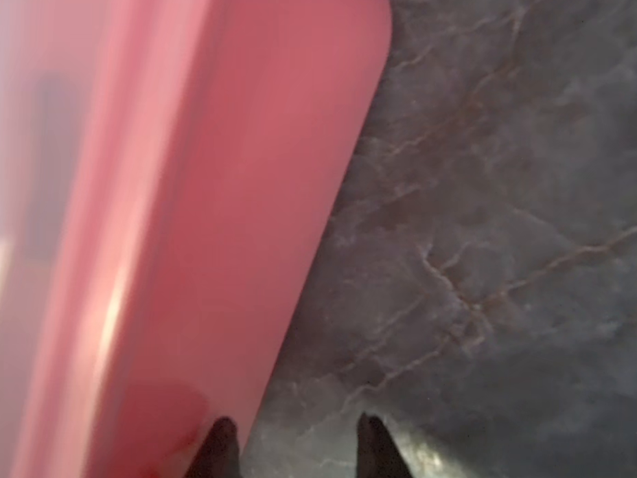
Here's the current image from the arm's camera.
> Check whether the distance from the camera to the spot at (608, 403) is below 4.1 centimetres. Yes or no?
no
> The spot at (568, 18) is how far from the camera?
9 centimetres, roughly.
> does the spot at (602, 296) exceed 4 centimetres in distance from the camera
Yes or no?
yes
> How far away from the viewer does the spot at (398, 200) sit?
I'd estimate 11 centimetres.
